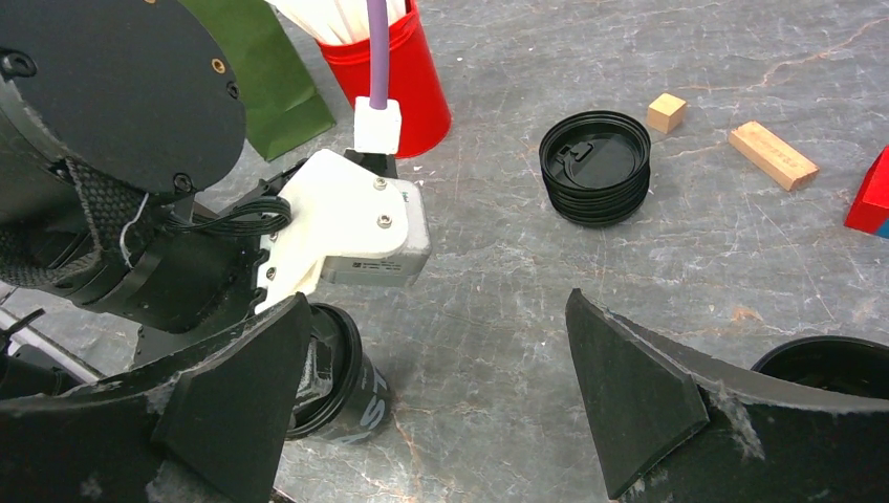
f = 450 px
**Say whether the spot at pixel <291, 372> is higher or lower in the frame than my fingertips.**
lower

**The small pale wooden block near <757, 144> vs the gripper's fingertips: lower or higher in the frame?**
higher

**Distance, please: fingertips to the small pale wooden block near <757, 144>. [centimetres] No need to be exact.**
40 centimetres

